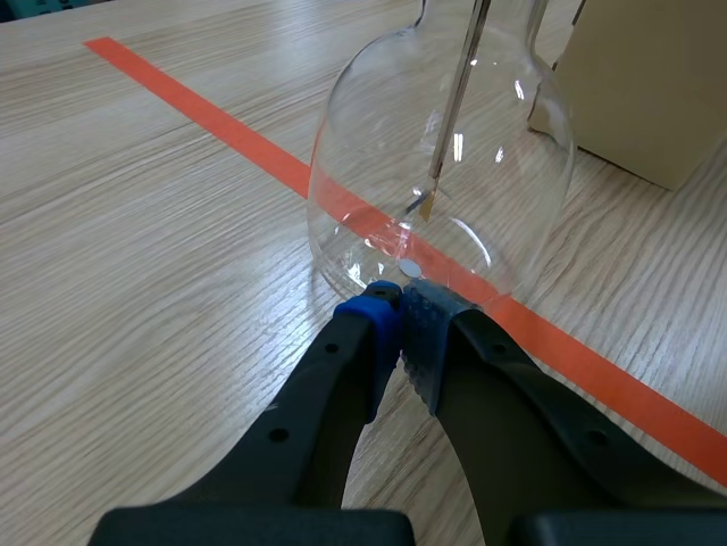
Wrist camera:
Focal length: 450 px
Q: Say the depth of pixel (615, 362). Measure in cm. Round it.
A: 18 centimetres
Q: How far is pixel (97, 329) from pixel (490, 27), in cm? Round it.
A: 17 centimetres
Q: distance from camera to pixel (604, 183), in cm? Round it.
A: 26 centimetres
